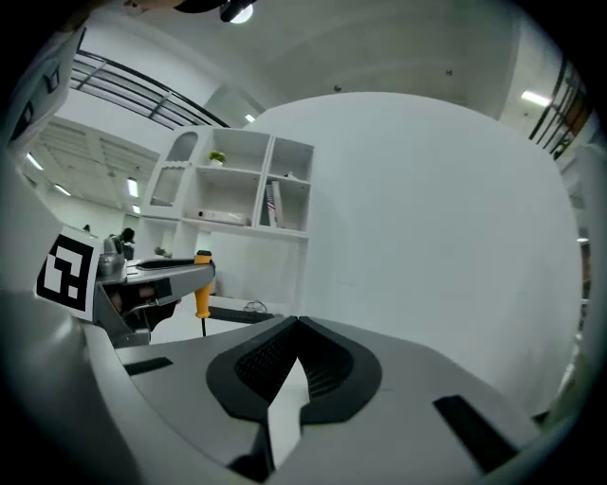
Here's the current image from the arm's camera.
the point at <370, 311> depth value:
0.711 m
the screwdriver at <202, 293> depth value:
0.158 m
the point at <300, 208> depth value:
0.934 m
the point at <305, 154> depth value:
0.878 m
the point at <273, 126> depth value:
1.560 m
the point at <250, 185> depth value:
0.803 m
